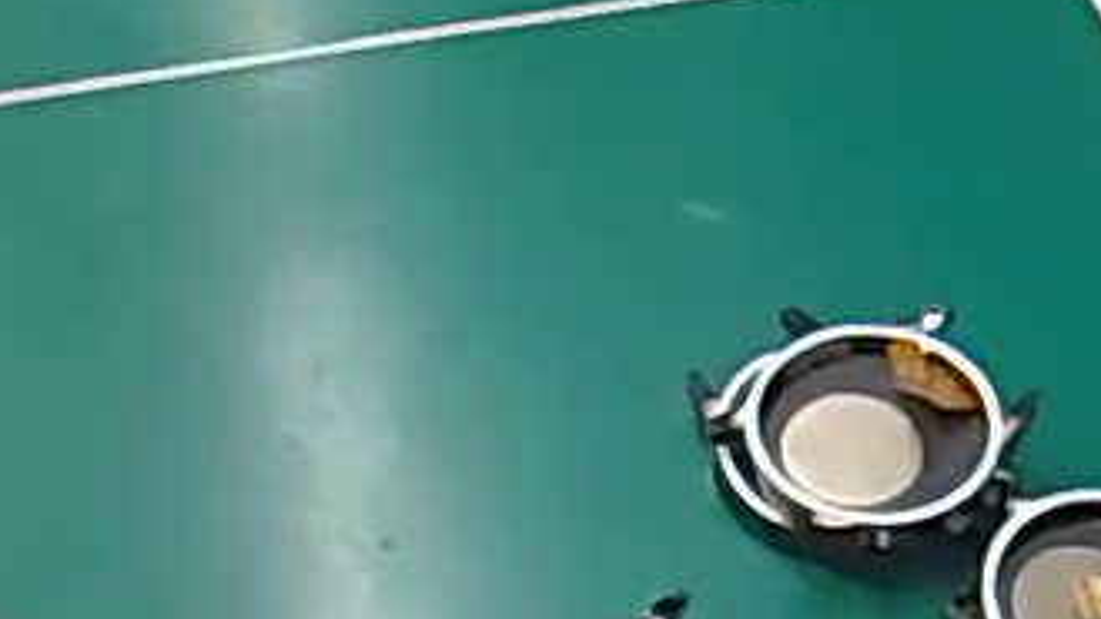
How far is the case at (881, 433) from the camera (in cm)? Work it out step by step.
Endpoints: (693, 411), (1031, 411)
True size ≈ 6.1 cm
Size in the image = 1031 − 693 = 338 px
Focal length ≈ 1930 px
Distance from the camera = focal length × true size ÷ size in the image = 1930 × 6.1 ÷ 338 = 34.8 cm
